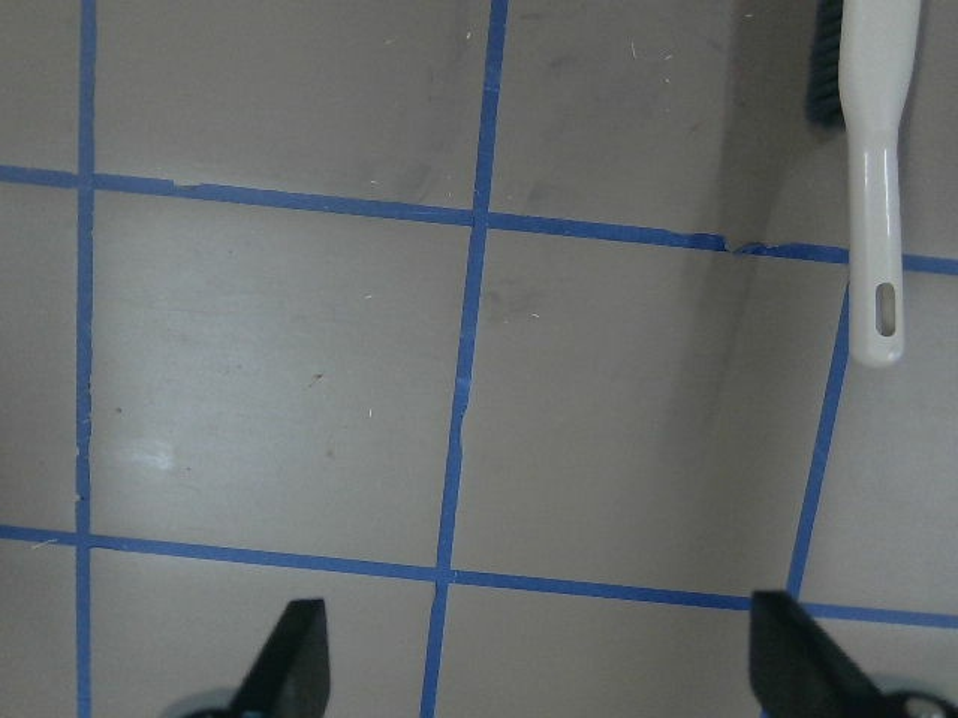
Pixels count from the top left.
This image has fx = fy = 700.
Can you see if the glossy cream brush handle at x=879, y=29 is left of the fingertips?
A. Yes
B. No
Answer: B
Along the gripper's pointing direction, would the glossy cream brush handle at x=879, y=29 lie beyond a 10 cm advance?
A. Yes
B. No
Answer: A
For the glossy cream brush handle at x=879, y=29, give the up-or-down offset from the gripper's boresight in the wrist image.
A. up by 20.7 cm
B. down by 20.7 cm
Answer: A
